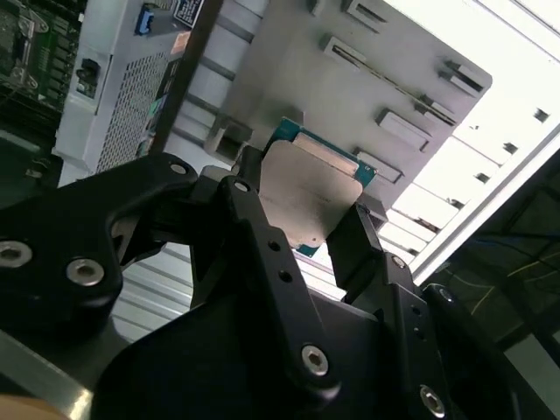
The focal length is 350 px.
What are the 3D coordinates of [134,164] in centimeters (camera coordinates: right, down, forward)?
(-4.0, -1.2, 9.5)

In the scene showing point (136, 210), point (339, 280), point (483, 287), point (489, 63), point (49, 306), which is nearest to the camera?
point (49, 306)

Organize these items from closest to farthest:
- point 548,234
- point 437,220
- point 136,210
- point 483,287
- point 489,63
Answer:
point 136,210, point 489,63, point 437,220, point 548,234, point 483,287

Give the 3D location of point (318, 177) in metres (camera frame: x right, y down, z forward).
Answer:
(0.016, -0.012, 0.139)

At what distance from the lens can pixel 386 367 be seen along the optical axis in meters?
0.077

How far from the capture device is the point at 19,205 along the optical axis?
2.62 inches

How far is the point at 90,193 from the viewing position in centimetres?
7.8

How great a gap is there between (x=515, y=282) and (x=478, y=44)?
1484 mm

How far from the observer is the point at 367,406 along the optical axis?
66mm

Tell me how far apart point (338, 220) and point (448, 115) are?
235 mm

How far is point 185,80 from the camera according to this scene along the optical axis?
326 millimetres

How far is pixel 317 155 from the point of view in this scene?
136 mm

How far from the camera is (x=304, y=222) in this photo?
150mm

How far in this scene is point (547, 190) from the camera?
1.223 m

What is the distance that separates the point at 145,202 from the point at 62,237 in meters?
0.025

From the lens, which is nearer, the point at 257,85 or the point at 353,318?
the point at 353,318

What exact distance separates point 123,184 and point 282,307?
5.0 centimetres

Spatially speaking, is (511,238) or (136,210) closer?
(136,210)

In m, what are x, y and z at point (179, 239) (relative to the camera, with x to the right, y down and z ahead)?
(-0.030, 0.009, 0.105)

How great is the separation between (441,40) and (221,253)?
31.7 cm

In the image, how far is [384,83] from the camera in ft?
1.085

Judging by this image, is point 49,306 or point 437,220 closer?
point 49,306

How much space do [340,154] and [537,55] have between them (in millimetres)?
306
